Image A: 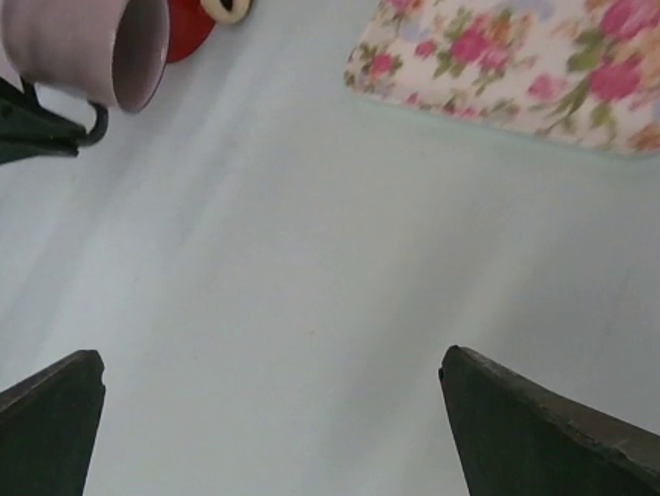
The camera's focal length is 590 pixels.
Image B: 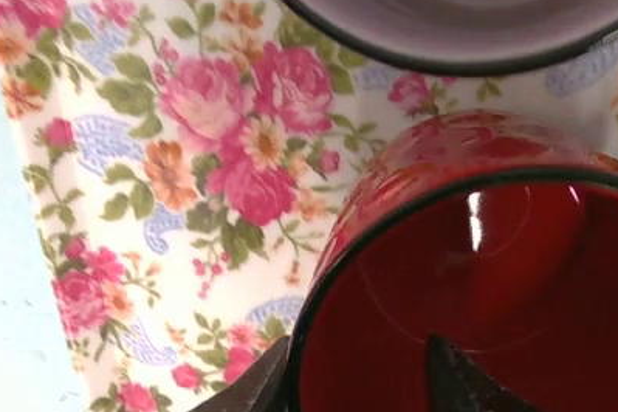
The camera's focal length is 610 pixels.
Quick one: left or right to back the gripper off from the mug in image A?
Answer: Right.
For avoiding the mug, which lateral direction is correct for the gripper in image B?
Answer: Left.
